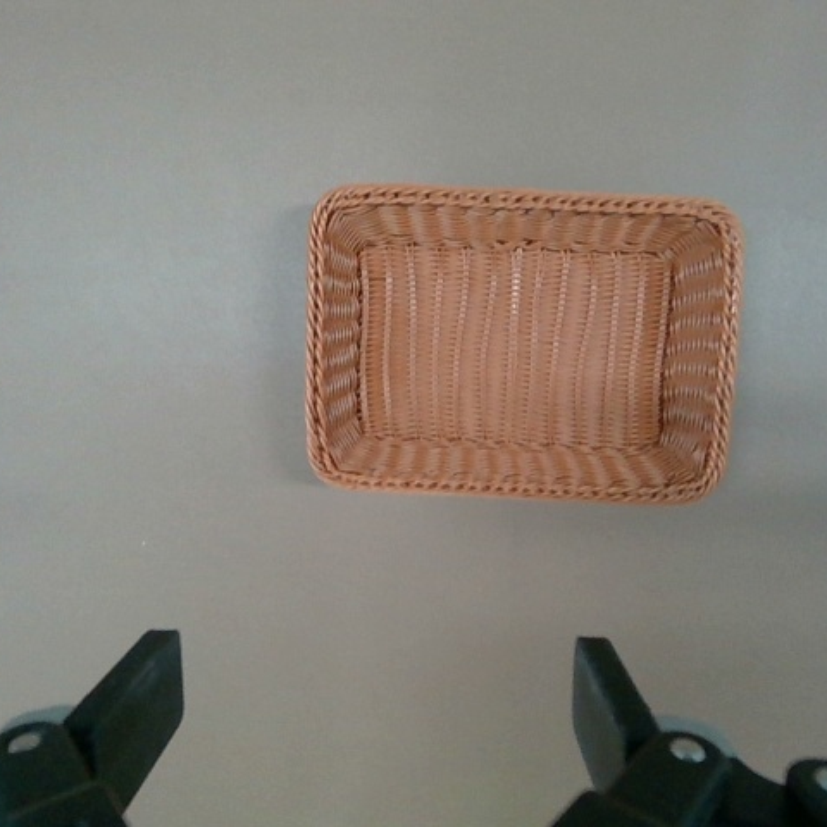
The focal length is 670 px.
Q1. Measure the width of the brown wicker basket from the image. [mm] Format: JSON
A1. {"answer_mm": 245}

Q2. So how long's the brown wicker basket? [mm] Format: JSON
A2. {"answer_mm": 345}

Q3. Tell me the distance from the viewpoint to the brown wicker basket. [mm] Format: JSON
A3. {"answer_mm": 595}

